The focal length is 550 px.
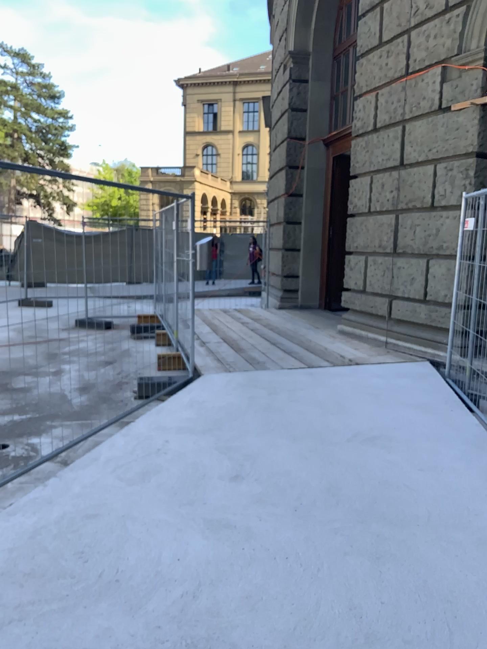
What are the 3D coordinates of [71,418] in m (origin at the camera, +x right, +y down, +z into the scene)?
(-1.49, 0.88, 4.73)

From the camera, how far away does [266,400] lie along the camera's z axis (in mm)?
4633

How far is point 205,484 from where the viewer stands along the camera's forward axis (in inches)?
125

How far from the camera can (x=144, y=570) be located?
2408mm

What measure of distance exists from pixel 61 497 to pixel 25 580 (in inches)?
28.2

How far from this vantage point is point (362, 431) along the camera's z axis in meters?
3.93

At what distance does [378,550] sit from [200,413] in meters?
2.06

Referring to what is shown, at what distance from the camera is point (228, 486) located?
3.15 m

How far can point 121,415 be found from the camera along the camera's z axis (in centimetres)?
478

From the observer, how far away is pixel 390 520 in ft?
9.16

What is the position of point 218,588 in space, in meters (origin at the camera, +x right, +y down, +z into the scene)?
(-0.10, 1.14, 2.30)

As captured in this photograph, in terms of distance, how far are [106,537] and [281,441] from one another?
1.48 m

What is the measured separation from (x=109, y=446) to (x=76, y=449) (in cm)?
45

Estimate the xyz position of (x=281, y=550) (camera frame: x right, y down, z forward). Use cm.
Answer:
(18, 109, 255)

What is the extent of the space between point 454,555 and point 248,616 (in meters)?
1.01

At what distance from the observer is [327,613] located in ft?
7.07

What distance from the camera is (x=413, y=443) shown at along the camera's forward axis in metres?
3.71
